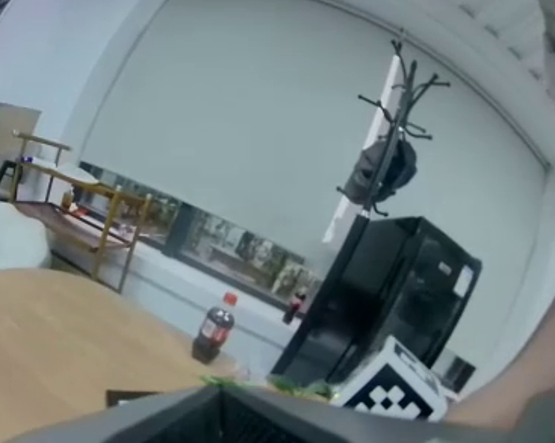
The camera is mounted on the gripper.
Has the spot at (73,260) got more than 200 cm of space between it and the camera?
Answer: No
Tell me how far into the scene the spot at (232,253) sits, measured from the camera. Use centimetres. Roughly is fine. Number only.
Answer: 145
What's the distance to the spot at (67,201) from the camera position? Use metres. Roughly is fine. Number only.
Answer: 1.04
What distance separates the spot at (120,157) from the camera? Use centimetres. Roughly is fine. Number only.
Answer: 126
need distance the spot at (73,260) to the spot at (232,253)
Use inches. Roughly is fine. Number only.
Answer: 40
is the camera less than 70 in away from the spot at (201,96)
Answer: Yes
